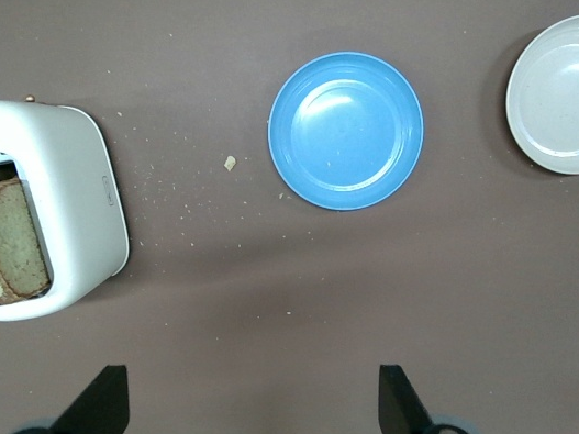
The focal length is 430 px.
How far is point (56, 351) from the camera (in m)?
0.611
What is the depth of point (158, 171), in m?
0.570
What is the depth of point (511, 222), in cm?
58.8
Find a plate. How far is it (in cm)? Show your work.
Position in the image: (345, 123)
Edges: (346, 52), (346, 209)
Apparent size = 209 - 52 = 157 px
Real size: about 19.8 cm
Distance = focal length * real size / apparent size = 430 * 19.8 / 157 = 54.2 cm
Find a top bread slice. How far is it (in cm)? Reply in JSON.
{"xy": [0, 236], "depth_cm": 36.9}
